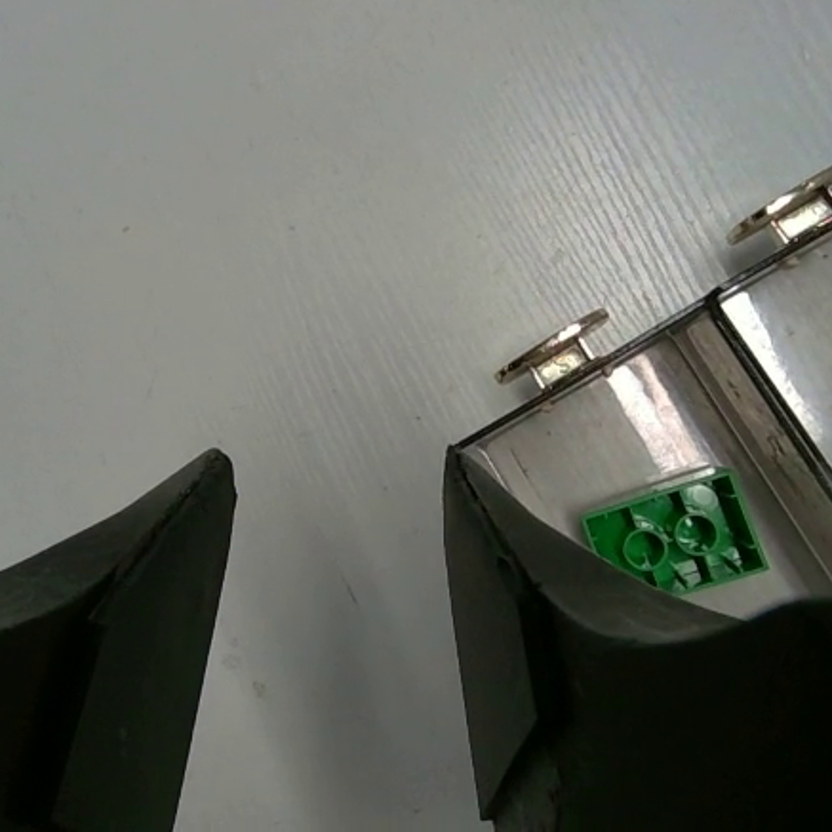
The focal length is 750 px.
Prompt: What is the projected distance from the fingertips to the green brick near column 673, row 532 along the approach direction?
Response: 0.029 m

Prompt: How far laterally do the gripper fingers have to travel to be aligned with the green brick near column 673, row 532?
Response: right by 0.100 m

